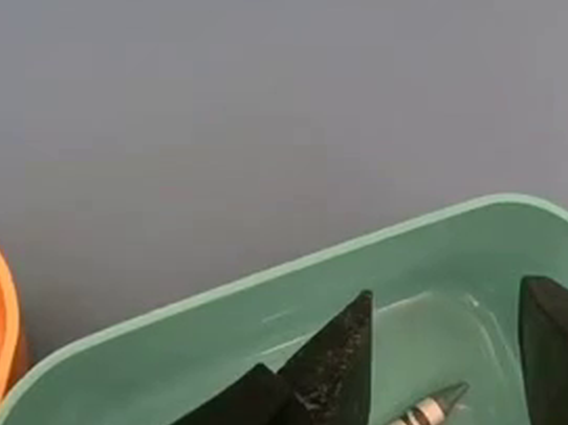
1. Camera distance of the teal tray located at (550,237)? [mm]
176 millimeters
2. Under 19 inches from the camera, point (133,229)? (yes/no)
yes
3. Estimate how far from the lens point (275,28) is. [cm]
24.9 centimeters
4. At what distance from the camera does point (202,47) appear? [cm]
24.3 centimeters
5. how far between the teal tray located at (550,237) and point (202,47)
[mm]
137 millimeters
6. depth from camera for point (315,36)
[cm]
25.0 centimeters
